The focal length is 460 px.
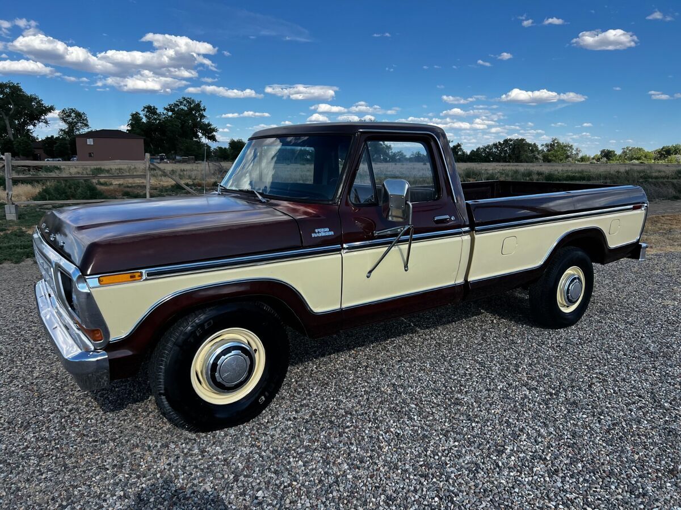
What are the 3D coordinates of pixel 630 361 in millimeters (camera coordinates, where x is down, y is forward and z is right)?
(927, 4016, 2517)

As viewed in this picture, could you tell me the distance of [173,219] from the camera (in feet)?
9.55

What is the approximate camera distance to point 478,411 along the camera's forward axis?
3.21 meters

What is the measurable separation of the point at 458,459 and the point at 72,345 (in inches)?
91.6

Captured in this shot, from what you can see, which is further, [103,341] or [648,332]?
[648,332]

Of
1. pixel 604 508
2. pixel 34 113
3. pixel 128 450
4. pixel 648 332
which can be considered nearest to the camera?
pixel 604 508

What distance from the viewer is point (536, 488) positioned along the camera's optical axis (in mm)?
2488

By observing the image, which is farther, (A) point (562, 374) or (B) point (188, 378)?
(A) point (562, 374)

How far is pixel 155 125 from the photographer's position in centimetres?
7500

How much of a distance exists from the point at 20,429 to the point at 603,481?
3503 millimetres

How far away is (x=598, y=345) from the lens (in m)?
4.34

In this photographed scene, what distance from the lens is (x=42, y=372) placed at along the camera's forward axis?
12.1 ft

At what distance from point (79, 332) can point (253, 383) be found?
3.57ft

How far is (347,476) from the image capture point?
2570mm

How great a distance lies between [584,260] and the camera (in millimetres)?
4715

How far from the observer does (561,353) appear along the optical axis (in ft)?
13.6

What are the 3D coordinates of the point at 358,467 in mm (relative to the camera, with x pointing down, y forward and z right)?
(1213, 2645, 105)

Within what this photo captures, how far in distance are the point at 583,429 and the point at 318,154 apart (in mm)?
2639

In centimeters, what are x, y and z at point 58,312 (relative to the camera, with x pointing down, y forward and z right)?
(38, 309, -188)

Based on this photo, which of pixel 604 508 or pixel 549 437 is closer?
pixel 604 508

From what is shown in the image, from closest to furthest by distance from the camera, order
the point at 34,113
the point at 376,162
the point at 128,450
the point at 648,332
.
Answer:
the point at 128,450 → the point at 376,162 → the point at 648,332 → the point at 34,113

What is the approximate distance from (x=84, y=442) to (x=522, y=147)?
6788cm

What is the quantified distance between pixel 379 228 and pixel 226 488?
190 centimetres
